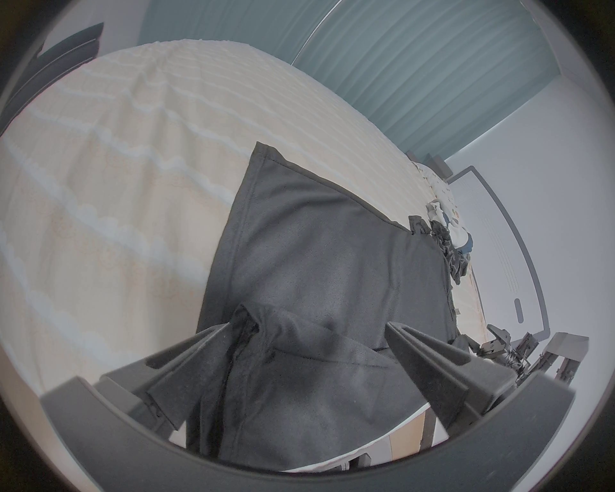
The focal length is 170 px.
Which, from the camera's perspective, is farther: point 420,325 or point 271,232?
point 420,325

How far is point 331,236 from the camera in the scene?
191 mm

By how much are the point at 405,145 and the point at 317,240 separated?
183.6cm

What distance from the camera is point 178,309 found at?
0.087m

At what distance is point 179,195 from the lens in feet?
0.374

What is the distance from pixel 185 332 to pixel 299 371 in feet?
0.279

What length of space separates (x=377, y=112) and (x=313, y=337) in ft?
5.574

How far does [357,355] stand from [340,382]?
0.033 meters

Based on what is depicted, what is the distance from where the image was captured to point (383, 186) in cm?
39.7

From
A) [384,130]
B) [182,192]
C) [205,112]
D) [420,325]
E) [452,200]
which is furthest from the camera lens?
[384,130]

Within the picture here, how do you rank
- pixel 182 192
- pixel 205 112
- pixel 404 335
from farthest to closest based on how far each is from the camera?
pixel 205 112, pixel 182 192, pixel 404 335

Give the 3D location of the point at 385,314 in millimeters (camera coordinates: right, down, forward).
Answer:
(99, 86, 189)

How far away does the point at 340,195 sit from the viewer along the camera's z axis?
23.6 centimetres

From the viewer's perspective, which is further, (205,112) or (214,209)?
(205,112)

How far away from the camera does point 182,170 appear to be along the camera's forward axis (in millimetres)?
123

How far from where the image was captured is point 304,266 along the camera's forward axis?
153 millimetres

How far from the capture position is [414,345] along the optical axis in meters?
0.060

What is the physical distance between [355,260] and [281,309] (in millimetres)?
112

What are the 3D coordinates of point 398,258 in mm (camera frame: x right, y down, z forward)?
(158, 21, 266)

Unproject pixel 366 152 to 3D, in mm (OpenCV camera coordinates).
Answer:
(185, -293, 461)

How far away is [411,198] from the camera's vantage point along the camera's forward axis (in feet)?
1.786

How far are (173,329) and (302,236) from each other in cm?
13.2

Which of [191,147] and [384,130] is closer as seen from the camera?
[191,147]
